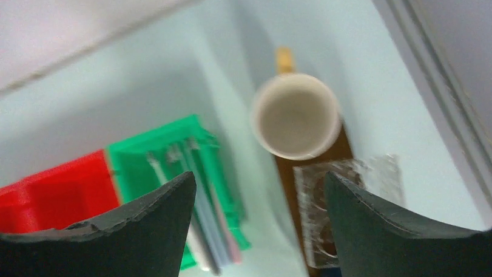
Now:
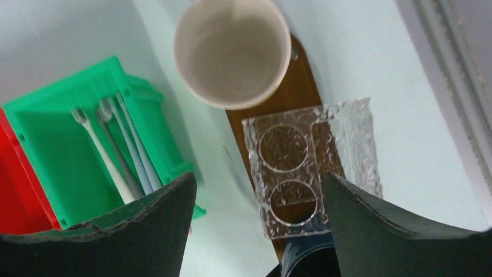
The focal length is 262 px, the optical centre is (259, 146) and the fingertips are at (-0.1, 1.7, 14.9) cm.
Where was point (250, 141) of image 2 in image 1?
[300, 184]
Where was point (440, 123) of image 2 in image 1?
[456, 176]
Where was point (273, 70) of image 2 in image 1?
[322, 132]
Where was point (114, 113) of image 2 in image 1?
[179, 156]
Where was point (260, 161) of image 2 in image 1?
[311, 200]
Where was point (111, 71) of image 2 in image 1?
[191, 125]
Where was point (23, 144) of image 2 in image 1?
[115, 178]
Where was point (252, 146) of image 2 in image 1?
[301, 188]
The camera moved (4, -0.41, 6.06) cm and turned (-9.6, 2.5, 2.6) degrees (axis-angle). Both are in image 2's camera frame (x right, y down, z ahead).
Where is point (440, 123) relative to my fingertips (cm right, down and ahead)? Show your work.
Same point in image 1: (456, 176)
Lens distortion: small
Without the rotation = (456, 176) rotated by (9.6, -2.5, -2.6) degrees = (438, 123)
Shift in x = 438 - 440 = -2 px, too small to triangulate
Estimated depth: about 29.5 cm
Right of the camera: about 20.7 cm
Down from the camera: about -2.6 cm
From the fingertips = (right, down, depth) - fingertips = (20.7, -2.6, 29.5) - (-0.1, 1.7, 14.9) = (20.8, -4.3, 14.6) cm
Would the fingertips close on that exact spot? no
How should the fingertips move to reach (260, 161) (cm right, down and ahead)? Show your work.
Same point in image 1: (311, 200)
Lens distortion: small
Without the rotation = (311, 200) rotated by (9.6, -2.5, -2.6) degrees = (300, 153)
Shift in x = 300 - 260 = 40 px
Pixels from centre = 300 - 259 = 41 px
Depth = (focal length * move right - pixels from centre * move ahead) / shift = (262 * 4 - 41 * 6.06) / 40 = (1048 - 248.46) / 40 = 799.54 / 40 = 20.0 cm
Right of the camera = (x - centre x) * depth / focal length = (260 - 259) * 20.0 / 262 = 0.1 cm
Down from the camera = (y - centre y) * depth / focal length = (161 - 146) * 20.0 / 262 = 1.1 cm
From the fingertips = (right, down, depth) - fingertips = (0.1, 1.1, 20.0) - (-0.1, 1.7, 14.9) = (0.2, -0.6, 5.1) cm
Would the fingertips close on that exact spot? no
